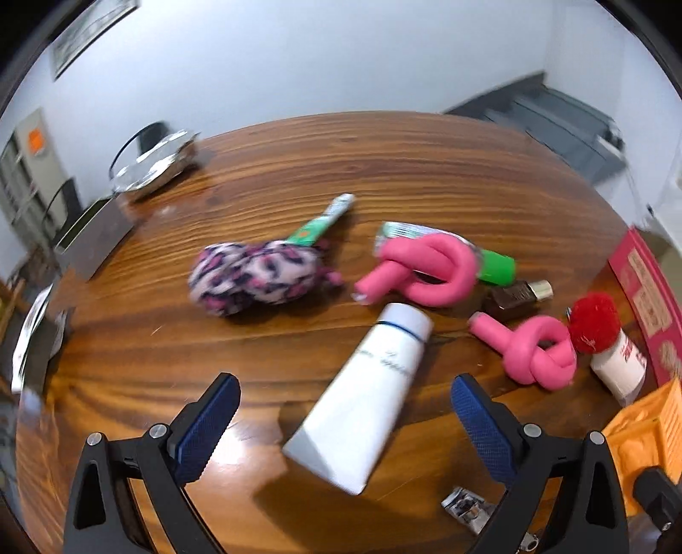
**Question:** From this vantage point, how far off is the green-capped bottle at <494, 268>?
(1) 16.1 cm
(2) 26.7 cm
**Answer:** (1)

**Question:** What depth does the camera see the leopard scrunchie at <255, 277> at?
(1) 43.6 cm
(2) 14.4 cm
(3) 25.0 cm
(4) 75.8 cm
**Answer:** (2)

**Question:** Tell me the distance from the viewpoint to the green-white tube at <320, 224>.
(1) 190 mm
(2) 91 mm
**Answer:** (1)

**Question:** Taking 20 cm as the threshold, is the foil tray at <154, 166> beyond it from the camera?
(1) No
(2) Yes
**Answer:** (2)

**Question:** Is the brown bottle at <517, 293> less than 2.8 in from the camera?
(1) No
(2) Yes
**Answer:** (1)

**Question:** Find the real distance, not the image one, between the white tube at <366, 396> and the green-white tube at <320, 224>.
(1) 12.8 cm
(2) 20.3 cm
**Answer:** (1)

